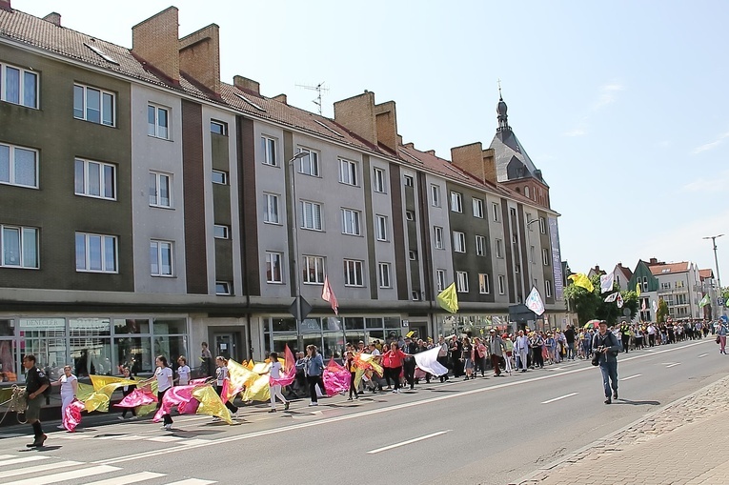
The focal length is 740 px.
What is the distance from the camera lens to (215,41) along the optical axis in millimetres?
32875

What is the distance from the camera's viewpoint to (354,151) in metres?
38.5

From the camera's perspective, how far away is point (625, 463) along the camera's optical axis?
853 cm

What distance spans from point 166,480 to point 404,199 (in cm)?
3344

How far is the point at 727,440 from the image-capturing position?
957cm

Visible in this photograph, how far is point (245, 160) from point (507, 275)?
2615 centimetres

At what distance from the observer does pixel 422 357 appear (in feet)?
84.8

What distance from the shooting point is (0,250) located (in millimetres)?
22094

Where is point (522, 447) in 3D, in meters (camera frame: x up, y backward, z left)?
(-3.03, -10.91, -2.34)

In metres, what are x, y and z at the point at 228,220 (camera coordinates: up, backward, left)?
(0.89, -29.98, 5.54)

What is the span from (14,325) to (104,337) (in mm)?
3135

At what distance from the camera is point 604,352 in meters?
15.9

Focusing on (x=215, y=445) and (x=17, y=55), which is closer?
(x=215, y=445)

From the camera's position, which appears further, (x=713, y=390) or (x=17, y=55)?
(x=17, y=55)

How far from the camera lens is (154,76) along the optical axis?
29.4 metres

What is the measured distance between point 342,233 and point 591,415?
2311cm

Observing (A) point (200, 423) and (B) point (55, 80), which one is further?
(B) point (55, 80)

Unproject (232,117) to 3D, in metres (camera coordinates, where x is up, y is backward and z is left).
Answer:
(5.30, -31.28, 5.62)

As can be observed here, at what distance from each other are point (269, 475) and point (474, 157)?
163ft

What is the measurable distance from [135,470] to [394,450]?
12.3 feet

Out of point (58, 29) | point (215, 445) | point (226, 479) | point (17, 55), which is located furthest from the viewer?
point (58, 29)

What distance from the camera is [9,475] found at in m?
10.3

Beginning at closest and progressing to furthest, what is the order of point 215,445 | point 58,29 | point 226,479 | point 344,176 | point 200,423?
point 226,479
point 215,445
point 200,423
point 58,29
point 344,176
